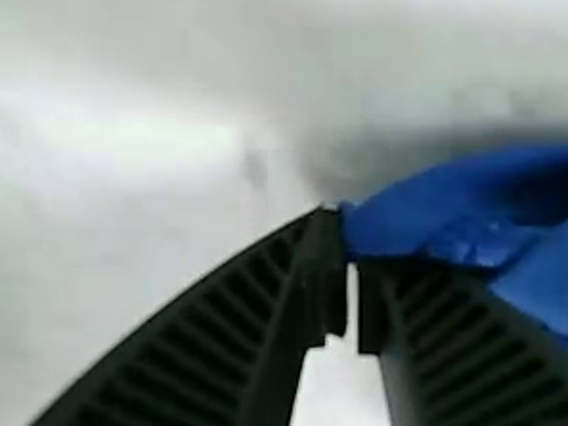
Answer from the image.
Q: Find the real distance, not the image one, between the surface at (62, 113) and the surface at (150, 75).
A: 17 millimeters
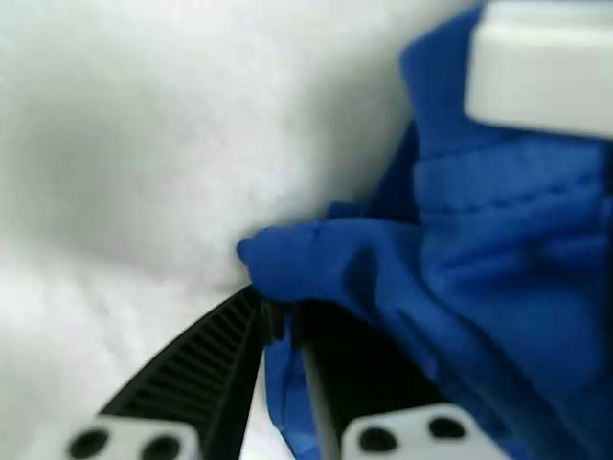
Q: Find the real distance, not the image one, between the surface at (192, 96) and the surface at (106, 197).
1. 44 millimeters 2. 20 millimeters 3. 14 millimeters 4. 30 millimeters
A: 1. 44 millimeters
